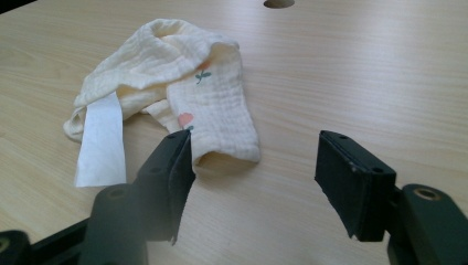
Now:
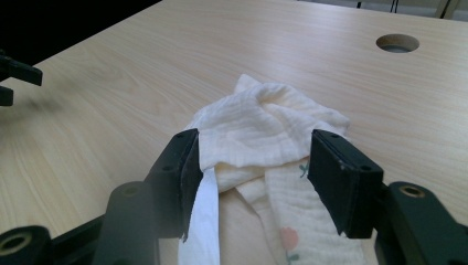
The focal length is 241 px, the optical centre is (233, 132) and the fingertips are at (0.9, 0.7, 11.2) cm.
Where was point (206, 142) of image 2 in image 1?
[109, 79]
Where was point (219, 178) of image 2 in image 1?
[122, 101]
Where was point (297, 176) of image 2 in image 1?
[195, 84]
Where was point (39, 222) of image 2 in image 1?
out of view
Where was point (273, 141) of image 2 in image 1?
[173, 64]
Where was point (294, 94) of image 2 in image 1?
[187, 26]
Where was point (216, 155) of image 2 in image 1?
[118, 82]
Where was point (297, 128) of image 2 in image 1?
[190, 46]
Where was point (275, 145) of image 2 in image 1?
[174, 67]
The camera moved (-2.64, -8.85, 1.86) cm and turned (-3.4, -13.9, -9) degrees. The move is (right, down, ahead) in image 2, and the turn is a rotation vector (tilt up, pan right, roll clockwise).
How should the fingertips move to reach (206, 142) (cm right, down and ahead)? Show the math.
In image 1: (109, 79)
Lens distortion: small
Corrected for the turn = (109, 79) rotated by (3.4, 13.9, 9) degrees = (184, 56)
Parallax in y = 56 − 142 = -86 px
Pixels from centre = 56 − 132 = -76 px
Depth = (focal length × move down − pixels from centre × move ahead) / parallax = (241 × (-8.85) − (-76) × 1.86) / (-86) = (-2132.85 − (-141.36)) / (-86) = -1991.49 / (-86) = 23.2 cm
Right of the camera = (x − centre x) × depth / focal length = (206 − 233) × 23.2 / 241 = -2.6 cm
Down from the camera = (y − centre y) × depth / focal length = (142 − 132) × 23.2 / 241 = 1.0 cm
Offset = (right, down, depth) − fingertips = (-2.6, 1.0, 23.2) − (0.9, 0.7, 11.2) = (-3.5, 0.3, 12.0) cm
Would the fingertips close on that exact spot? no
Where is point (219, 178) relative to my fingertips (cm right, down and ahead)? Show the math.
In image 1: (122, 101)
Lens distortion: small
Corrected for the turn = (122, 101) rotated by (3.4, 13.9, 9) degrees = (193, 78)
Parallax in y = 78 − 178 = -100 px
Pixels from centre = 78 − 132 = -54 px
Depth = (focal length × move down − pixels from centre × move ahead) / parallax = (241 × (-8.85) − (-54) × 1.86) / (-100) = (-2132.85 − (-100.44)) / (-100) = -2032.41 / (-100) = 20.3 cm
Right of the camera = (x − centre x) × depth / focal length = (219 − 233) × 20.3 / 241 = -1.2 cm
Down from the camera = (y − centre y) × depth / focal length = (178 − 132) × 20.3 / 241 = 3.9 cm
Offset = (right, down, depth) − fingertips = (-1.2, 3.9, 20.3) − (0.9, 0.7, 11.2) = (-2.1, 3.2, 9.1) cm
Would the fingertips close on that exact spot? no
